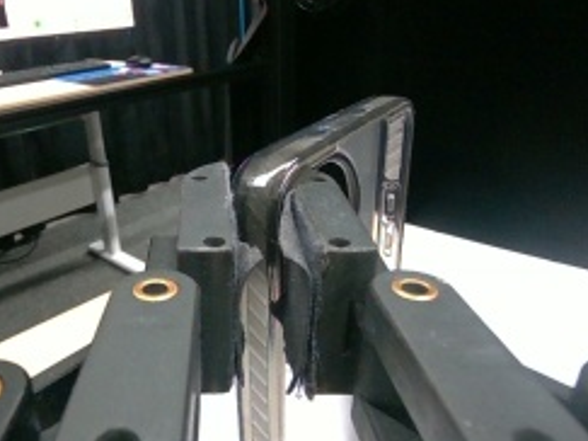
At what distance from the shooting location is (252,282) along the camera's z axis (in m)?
0.098

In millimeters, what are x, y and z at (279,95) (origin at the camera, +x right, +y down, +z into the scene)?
(-48, -368, 1569)

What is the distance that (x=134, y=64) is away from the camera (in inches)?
62.38

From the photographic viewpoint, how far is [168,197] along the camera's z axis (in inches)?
100.13

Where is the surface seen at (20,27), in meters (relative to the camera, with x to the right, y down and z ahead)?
(-0.838, -0.594, 1.518)

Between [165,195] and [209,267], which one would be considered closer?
[209,267]

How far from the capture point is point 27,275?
6.162 feet

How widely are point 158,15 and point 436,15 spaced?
146.6 cm

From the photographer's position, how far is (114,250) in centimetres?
192.3

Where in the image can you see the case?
(349, 151)

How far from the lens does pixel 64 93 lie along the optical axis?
1.227m

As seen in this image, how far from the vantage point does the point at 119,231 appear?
86.08 inches

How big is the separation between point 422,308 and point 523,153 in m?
1.260

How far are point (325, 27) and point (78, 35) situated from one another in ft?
2.669

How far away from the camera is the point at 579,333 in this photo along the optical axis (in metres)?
0.483

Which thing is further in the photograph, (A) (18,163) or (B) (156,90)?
(A) (18,163)

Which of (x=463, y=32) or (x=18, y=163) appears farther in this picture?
(x=18, y=163)

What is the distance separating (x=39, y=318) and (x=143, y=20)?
1.384 metres
